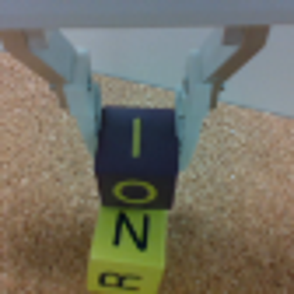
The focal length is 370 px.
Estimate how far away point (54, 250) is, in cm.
19.9
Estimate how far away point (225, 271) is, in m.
0.20
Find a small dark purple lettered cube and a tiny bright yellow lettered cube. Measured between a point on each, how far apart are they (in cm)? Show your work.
Small dark purple lettered cube: pixel (141, 155), depth: about 16.8 cm
Tiny bright yellow lettered cube: pixel (127, 246), depth: about 17.0 cm
Offset across the image: about 4.3 cm
Depth offset = 17.0 - 16.8 = 0.2 cm
Total distance = sqrt(offset across the image^2 + depth offset^2) = sqrt(4.3^2 + 0.2^2) = 4.3 cm
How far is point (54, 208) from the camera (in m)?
0.22
